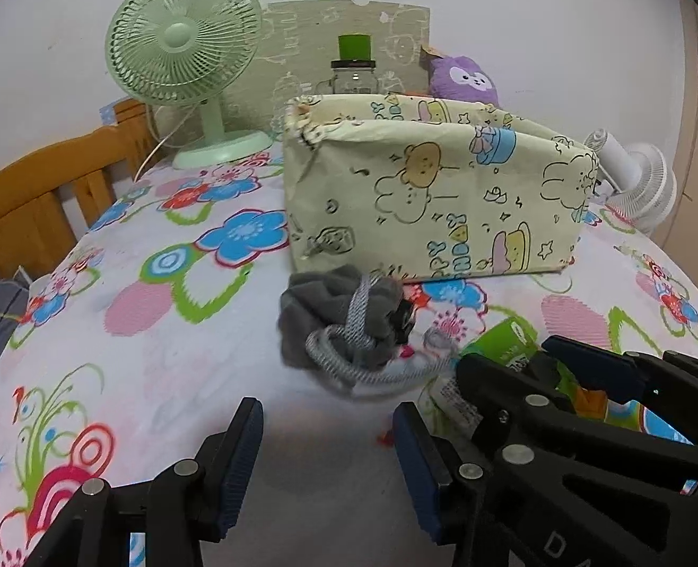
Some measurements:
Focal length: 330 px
**Depth estimate for the cream cartoon-print fabric bin at <434, 190>, please. Round it.**
16 cm

**Estimate depth: the purple plush at <463, 76>. Round it.**
50 cm

**Say the depth of the surface at <378, 411>. Round it.**
13 cm

**The green lid at <355, 48> and the grey drawstring pouch at <339, 317>: which of them is farther from the lens?**
The green lid

**Range to the surface at <270, 481>? Round it.**
11 cm

**Where along the depth axis is the surface at <255, 179>, counting from the camera? Round it.**
37 cm

